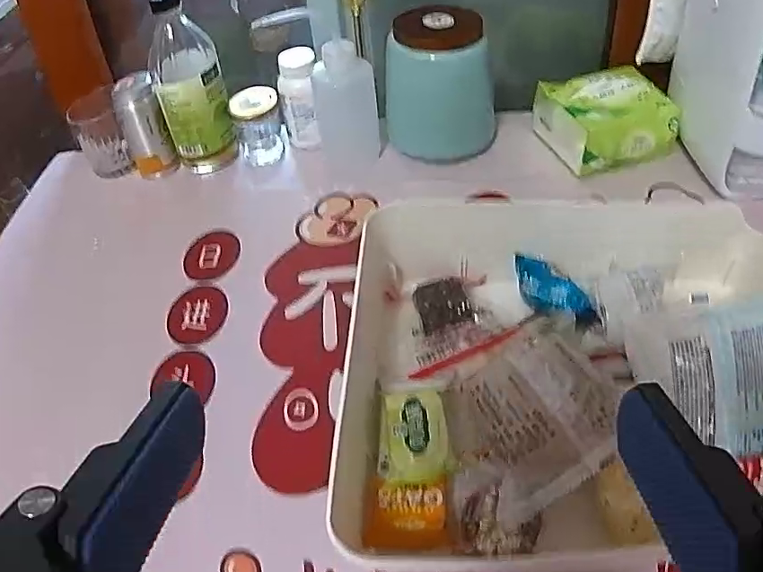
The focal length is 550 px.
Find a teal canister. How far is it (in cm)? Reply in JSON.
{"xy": [442, 84], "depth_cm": 48.1}
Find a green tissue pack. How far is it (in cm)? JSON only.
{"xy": [606, 120], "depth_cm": 48.6}
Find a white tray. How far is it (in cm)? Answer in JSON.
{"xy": [597, 219], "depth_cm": 37.5}
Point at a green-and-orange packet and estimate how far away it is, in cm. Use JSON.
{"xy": [413, 462], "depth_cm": 30.0}
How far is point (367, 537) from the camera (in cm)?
28.3
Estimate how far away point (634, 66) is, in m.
0.584
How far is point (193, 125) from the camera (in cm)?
51.5
